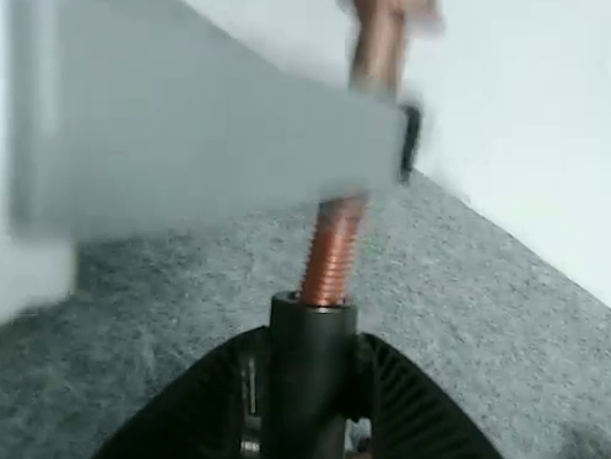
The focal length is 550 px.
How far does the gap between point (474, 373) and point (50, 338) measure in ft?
0.721

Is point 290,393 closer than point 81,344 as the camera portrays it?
Yes

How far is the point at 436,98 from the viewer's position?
0.483m

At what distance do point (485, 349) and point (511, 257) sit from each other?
0.416 ft

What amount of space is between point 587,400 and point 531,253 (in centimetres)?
15.3

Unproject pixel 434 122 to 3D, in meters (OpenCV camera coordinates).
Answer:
(0.116, -0.096, 0.490)

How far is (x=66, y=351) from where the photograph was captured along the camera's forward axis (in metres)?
0.239

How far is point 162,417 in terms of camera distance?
0.092 metres

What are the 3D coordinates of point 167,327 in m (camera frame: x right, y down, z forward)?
(-0.065, 0.046, 0.267)

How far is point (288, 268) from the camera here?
331mm

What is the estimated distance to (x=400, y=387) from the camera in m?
0.102

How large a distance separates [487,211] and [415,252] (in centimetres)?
12.2

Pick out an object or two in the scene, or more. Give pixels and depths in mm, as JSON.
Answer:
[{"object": "black sleeve", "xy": [314, 365], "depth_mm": 108}]

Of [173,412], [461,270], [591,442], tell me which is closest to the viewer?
[173,412]

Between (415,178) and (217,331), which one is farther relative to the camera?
(415,178)

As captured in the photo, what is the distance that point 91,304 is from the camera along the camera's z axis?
26.2cm

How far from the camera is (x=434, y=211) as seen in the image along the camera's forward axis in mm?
453

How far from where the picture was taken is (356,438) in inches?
9.91
